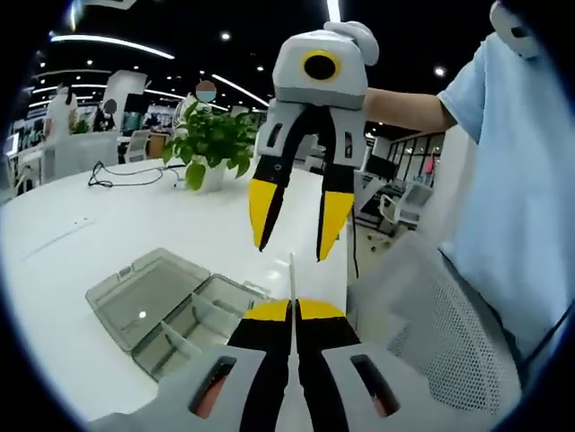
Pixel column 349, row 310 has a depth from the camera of 0.30 m.
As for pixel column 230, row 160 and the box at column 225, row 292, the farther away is pixel column 230, row 160.
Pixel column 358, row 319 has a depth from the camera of 0.27 m.
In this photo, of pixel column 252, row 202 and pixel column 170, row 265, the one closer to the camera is pixel column 252, row 202.
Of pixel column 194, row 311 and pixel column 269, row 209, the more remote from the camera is pixel column 194, row 311.
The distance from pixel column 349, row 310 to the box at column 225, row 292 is 0.21 m.
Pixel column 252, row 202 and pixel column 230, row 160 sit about 0.54 m from each other.
